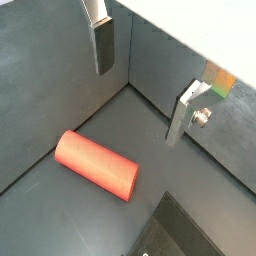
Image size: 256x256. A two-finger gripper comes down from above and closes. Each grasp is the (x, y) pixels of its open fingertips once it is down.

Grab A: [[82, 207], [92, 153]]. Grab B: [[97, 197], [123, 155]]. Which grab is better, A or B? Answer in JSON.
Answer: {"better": "B", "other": "finger_hits_object"}

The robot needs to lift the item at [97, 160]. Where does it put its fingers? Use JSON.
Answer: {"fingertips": [[88, 191], [104, 145]]}

